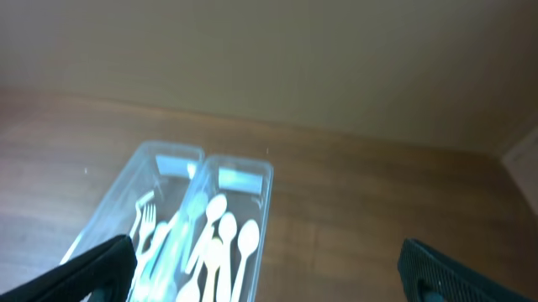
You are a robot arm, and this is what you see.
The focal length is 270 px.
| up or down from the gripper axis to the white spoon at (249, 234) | Down. |
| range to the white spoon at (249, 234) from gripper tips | 16.8 inches. |
